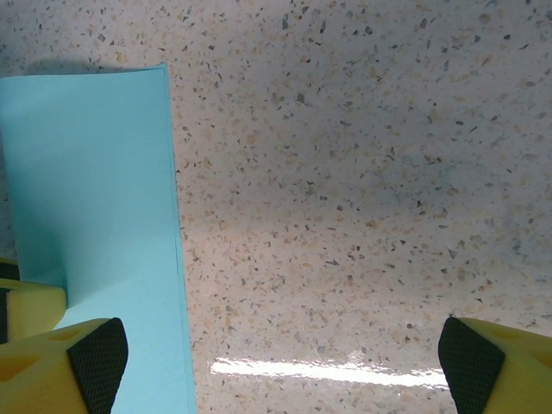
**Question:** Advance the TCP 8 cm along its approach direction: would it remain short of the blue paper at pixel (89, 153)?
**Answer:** Yes

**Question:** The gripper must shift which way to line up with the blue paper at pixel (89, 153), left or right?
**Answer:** I'm going with left.

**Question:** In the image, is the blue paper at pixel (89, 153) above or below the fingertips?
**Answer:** The blue paper at pixel (89, 153) appears above the fingertips in the image.

